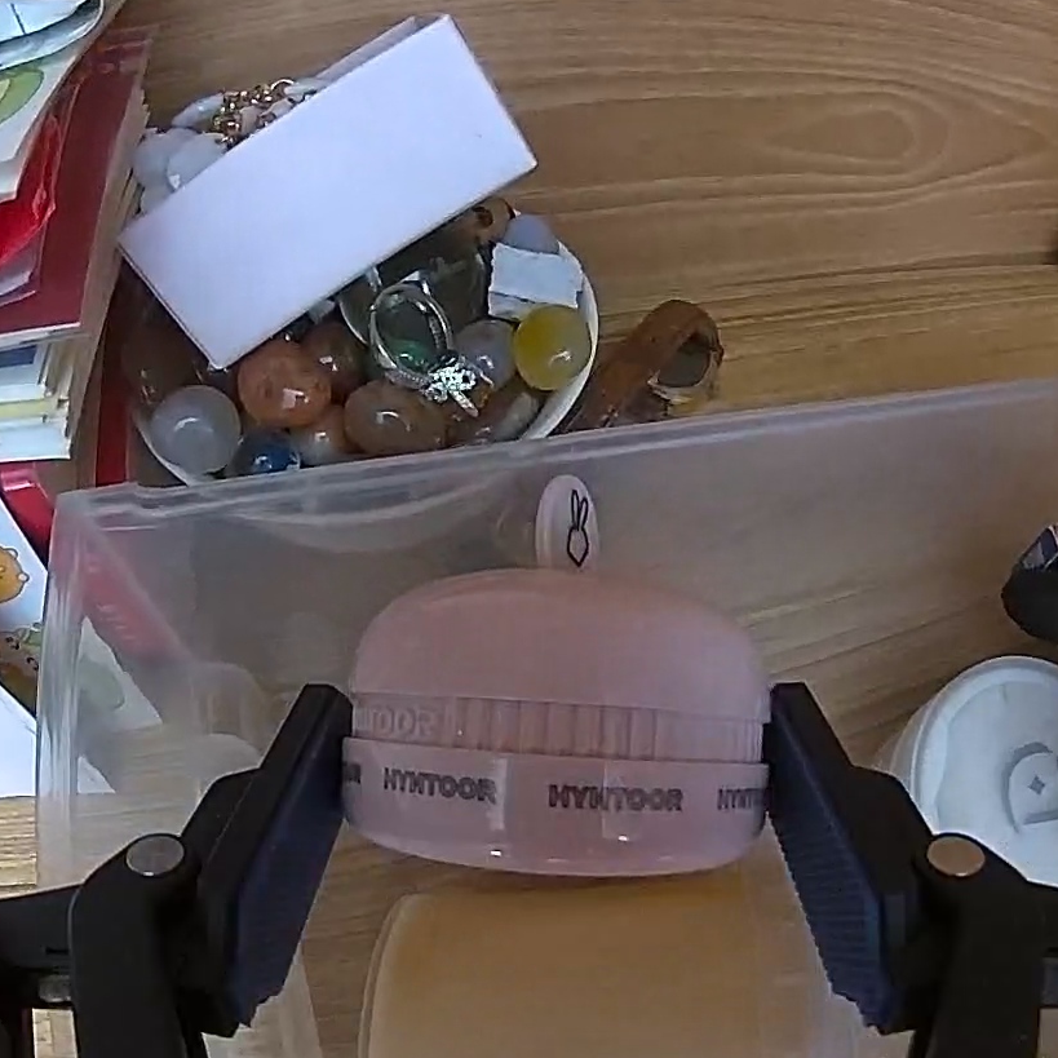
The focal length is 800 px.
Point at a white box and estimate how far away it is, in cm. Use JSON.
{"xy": [324, 180], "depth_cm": 12.5}
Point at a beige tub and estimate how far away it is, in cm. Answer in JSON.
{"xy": [594, 1047], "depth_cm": 8.6}
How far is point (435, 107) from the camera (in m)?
0.12
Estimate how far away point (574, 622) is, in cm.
9.3
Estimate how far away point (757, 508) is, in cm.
15.5
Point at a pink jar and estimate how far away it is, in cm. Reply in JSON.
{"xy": [558, 711], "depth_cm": 8.8}
